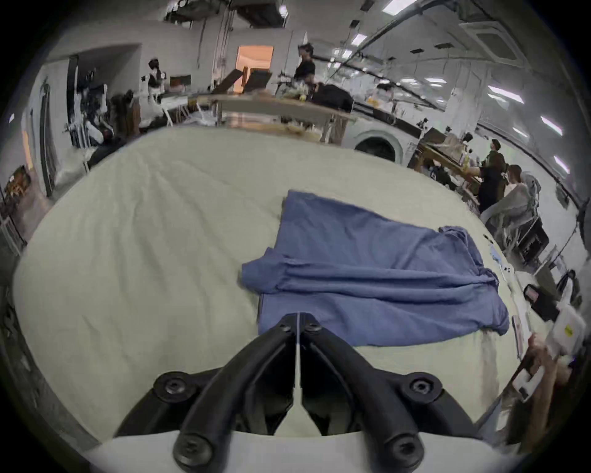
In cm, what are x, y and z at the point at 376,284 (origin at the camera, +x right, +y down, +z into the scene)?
(11.9, 6.9, 23.5)

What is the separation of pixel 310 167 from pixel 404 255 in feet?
1.156

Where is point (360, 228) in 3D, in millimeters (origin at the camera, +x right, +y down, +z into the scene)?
(119, -16, 310)

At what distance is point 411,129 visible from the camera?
92.0 cm

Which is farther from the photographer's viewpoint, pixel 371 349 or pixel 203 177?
pixel 203 177

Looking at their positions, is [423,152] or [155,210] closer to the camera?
[155,210]

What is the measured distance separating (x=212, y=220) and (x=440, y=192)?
42.65 inches

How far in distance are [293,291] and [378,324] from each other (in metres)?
0.122

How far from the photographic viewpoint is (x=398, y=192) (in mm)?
527

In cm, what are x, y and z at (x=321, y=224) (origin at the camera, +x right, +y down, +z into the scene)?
(4.4, -2.2, 29.8)

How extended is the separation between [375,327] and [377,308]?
0.027m

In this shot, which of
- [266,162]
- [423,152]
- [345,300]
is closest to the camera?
[345,300]

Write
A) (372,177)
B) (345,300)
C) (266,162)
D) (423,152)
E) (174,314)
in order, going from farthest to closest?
(423,152) → (372,177) → (266,162) → (345,300) → (174,314)

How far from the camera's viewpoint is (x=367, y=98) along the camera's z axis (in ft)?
3.200

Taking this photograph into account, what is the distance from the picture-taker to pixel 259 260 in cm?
21.6

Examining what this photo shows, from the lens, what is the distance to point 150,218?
236 mm

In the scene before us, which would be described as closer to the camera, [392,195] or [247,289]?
[247,289]

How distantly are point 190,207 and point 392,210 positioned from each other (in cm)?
46.7

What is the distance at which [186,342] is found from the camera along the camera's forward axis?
0.462ft

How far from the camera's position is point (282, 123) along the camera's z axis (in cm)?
141.0

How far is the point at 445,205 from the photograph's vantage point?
60.2 cm

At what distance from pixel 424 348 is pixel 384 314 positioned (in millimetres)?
95

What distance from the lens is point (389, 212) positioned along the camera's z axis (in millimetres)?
405
